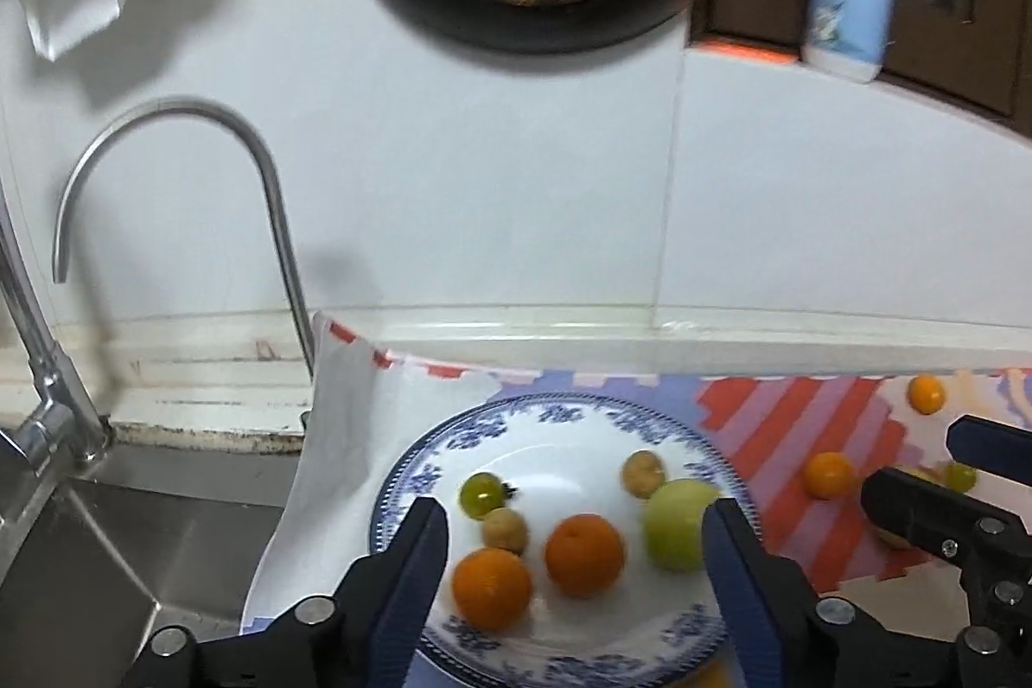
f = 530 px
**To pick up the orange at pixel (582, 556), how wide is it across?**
About 39mm.

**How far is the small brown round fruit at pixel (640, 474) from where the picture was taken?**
About 303mm.

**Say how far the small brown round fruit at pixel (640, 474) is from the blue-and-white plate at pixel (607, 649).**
About 107mm.

